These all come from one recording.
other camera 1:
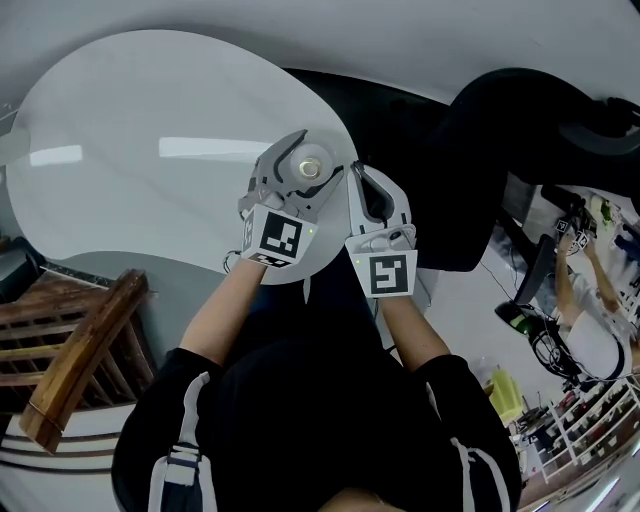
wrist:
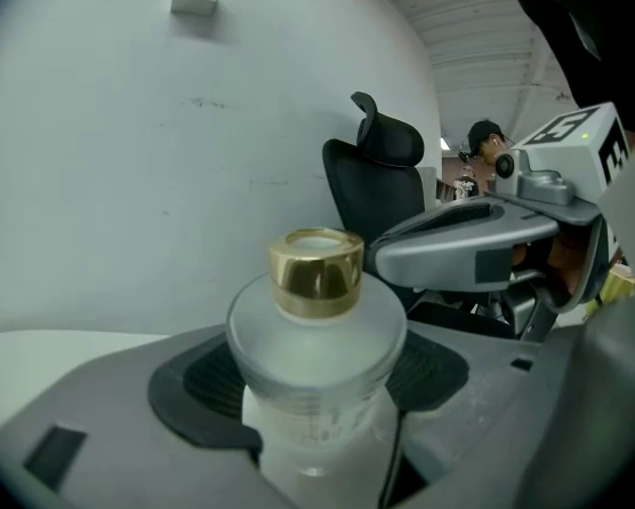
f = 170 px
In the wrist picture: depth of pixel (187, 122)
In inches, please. 7.4 inches
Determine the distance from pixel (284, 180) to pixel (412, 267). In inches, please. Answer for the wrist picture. 12.2 inches
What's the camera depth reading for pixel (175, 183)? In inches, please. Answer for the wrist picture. 8.1 inches
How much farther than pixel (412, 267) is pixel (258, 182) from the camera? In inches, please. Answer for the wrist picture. 8.3 inches
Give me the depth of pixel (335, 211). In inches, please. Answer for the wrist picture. 16.7 inches
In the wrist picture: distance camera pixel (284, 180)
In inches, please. 12.8 inches
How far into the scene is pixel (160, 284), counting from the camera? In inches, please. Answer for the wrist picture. 8.7 inches
